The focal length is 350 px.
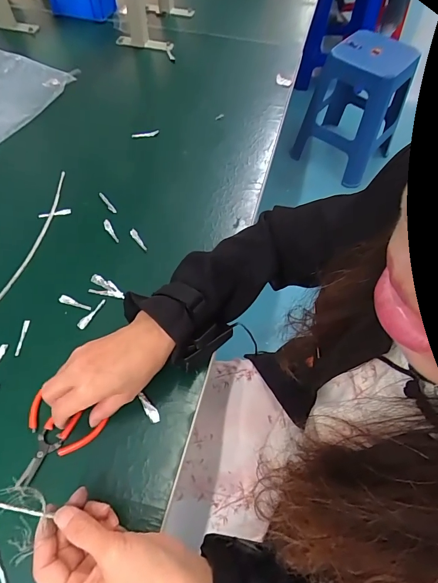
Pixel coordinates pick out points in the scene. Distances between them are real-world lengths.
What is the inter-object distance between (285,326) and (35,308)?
444 millimetres

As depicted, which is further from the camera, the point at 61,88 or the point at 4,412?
the point at 61,88

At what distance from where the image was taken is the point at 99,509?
1.004ft

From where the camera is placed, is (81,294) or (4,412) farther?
(81,294)

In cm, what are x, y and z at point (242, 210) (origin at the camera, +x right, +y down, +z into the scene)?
(3.5, -12.1, 52.5)

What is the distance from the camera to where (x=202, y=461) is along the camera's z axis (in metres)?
0.603

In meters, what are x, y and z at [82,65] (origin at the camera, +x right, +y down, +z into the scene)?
(-0.270, -0.447, 0.698)

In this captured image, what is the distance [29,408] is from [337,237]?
1.216 feet

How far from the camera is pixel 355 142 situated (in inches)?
58.71

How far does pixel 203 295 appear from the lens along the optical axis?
1.213 feet

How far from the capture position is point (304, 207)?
41.1 cm

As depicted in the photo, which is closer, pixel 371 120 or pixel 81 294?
pixel 81 294

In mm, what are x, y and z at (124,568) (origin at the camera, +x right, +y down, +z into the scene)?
(-71, 208, 264)

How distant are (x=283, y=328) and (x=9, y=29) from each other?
3.022 feet

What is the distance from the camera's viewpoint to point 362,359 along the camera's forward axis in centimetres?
28.8

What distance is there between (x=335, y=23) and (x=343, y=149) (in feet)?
2.875

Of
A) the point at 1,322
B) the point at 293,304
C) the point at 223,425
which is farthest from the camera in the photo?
the point at 293,304

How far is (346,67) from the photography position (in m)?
1.471

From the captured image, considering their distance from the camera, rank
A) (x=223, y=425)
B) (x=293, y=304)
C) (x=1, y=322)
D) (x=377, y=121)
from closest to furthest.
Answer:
1. (x=1, y=322)
2. (x=223, y=425)
3. (x=293, y=304)
4. (x=377, y=121)

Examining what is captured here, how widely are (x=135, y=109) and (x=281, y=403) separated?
2.248 feet

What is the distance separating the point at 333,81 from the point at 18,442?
172.2cm

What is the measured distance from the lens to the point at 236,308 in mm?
420

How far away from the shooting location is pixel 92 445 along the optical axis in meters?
0.366
